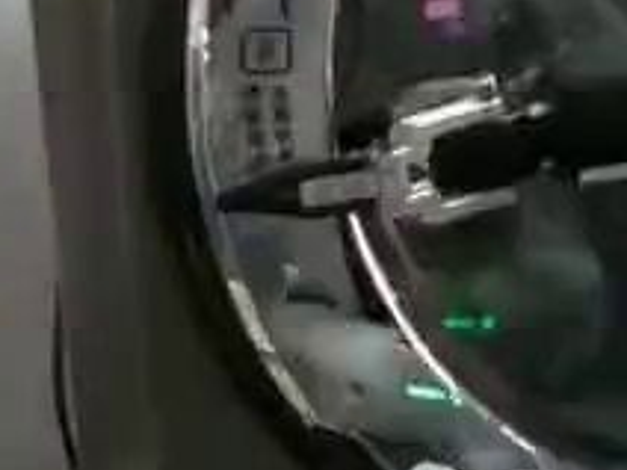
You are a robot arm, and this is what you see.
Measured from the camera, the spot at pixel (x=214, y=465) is 0.515 m away.
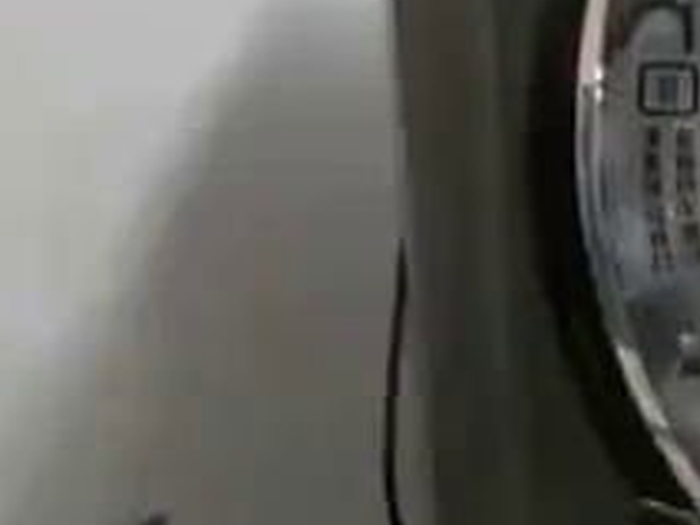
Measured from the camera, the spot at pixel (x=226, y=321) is 1.263 m away.
